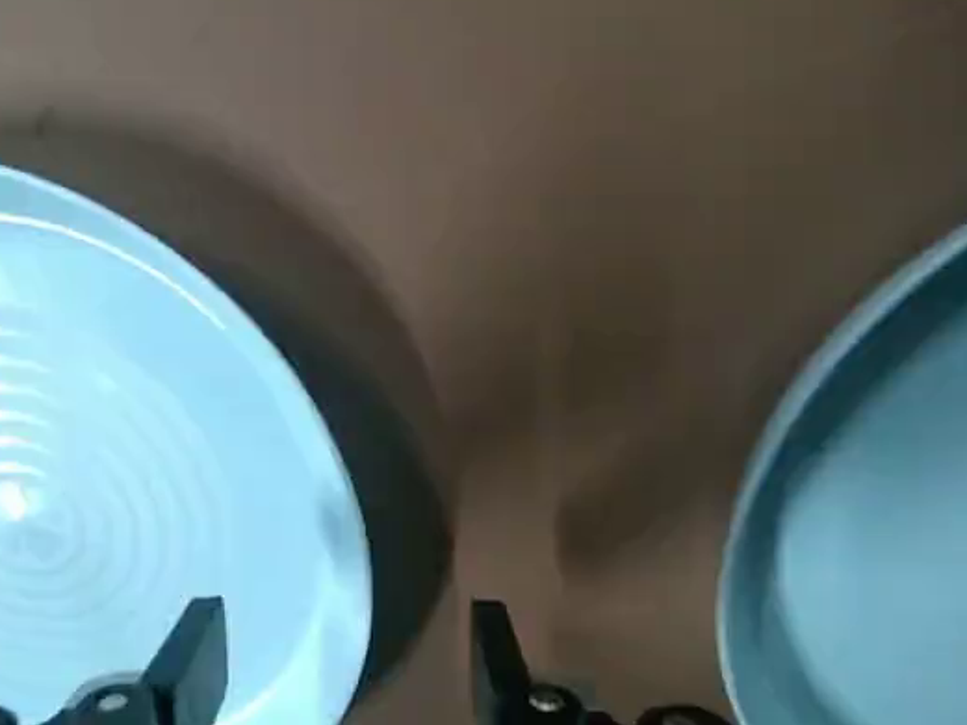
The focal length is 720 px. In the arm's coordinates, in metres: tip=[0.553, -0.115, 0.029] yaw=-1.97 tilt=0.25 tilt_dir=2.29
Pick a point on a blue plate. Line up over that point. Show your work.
Blue plate: pixel (15, 486)
Spot straight below the gripper: (360, 589)
Offset right in the picture ≈ -0.090 m
Offset up in the picture ≈ 0.017 m
Picture right, in the arm's axes = (cos(yaw), sin(yaw)) = (cos(-1.97), sin(-1.97)) = (-0.389, -0.921)
Picture up, in the arm's axes = (-sin(yaw), cos(yaw)) = (0.921, -0.389)
Move = offset right × picture right + offset up × picture up = -0.090 × (-0.389, -0.921) + 0.017 × (0.921, -0.389) = (0.051, 0.076) m
Goal = tip + move = (0.553, -0.115) + (0.051, 0.076) = (0.604, -0.039) m
Length of the move = √(0.051² + 0.076²) = 0.092 m
Lined up to begin with (within 0.02 m)? 0.092 ≥ 0.02, so no
